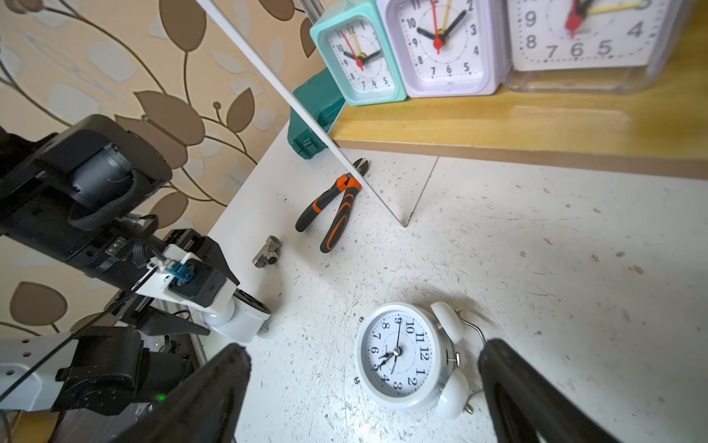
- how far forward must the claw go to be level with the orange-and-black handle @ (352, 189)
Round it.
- About 0.30 metres.
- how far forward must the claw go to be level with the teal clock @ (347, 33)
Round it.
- About 0.13 metres.
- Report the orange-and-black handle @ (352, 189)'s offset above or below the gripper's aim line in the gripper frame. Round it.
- Down 0.05 metres.
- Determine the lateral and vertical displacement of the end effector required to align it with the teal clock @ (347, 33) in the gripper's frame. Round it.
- Left 0.01 metres, then up 0.12 metres.
